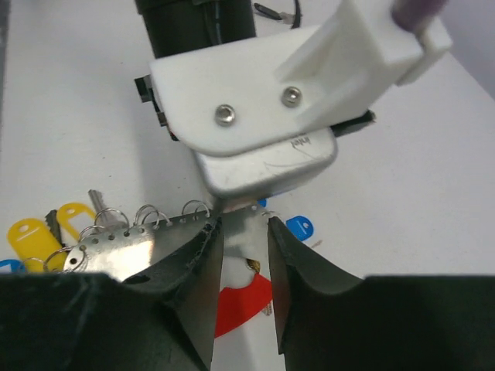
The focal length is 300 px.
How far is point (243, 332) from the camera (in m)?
0.208
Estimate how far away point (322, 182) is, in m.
0.305
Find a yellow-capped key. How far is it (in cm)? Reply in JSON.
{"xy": [32, 239], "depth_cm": 20.0}
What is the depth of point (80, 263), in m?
0.196
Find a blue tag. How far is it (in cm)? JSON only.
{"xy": [302, 227], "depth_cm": 26.6}
